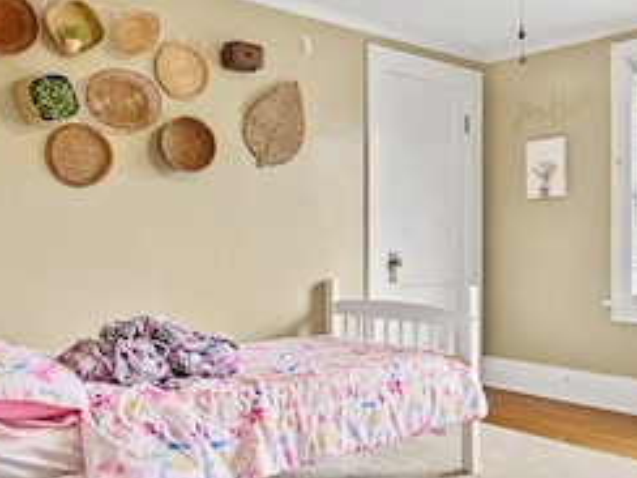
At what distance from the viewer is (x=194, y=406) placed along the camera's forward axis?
2.36 metres

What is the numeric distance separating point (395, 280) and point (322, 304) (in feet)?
1.94

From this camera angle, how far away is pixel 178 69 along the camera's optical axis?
146 inches

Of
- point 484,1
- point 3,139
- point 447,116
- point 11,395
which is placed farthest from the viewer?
point 447,116

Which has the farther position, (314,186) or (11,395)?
(314,186)

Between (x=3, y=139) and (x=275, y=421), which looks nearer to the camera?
(x=275, y=421)

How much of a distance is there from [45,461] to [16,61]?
1.86 metres

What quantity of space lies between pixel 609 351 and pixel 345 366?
7.13 feet

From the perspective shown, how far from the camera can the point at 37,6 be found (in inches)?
132

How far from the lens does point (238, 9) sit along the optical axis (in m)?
3.96

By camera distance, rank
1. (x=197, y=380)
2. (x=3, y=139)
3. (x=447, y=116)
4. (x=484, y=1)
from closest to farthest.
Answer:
(x=197, y=380), (x=3, y=139), (x=484, y=1), (x=447, y=116)

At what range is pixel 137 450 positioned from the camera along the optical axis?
219 cm

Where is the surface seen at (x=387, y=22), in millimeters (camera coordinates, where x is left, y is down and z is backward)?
(-449, -1311, -4439)

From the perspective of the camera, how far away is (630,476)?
2.98 metres

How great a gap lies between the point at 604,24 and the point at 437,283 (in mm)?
1950

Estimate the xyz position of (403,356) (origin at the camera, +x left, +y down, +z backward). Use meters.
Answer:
(-0.38, 0.51, -3.10)

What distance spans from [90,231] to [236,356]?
0.97 meters

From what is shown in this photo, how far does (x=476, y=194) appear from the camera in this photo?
504cm

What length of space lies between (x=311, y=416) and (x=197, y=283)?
1404 millimetres

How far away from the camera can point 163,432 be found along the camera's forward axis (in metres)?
2.26

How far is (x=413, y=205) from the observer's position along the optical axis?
472cm

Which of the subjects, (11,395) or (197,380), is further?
(197,380)

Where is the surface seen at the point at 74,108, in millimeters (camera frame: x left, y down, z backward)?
(1034, -564, -3388)
